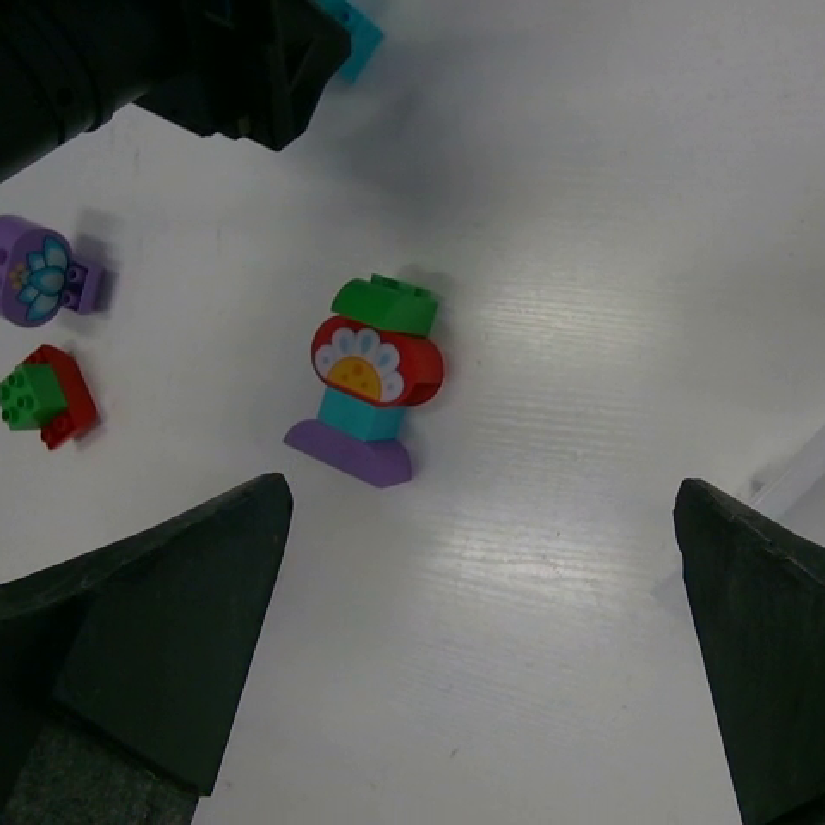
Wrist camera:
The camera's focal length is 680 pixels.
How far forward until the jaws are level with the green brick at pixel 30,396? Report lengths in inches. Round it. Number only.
7
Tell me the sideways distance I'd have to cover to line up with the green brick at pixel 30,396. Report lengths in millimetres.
290 to the left
